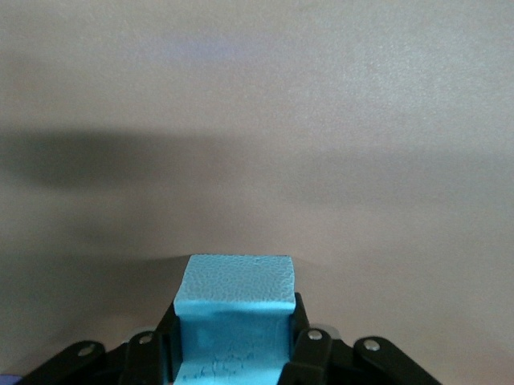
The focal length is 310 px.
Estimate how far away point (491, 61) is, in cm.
16.0
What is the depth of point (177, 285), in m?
0.188
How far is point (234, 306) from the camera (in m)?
0.134
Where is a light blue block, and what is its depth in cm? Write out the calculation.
Position in the image: (234, 302)
Edge pixels: (181, 319), (288, 319)
Span in the image = 288 - 181 = 107 px
True span: about 4.7 cm
Depth = focal length * true span / span in the image = 310 * 4.7 / 107 = 13.6 cm
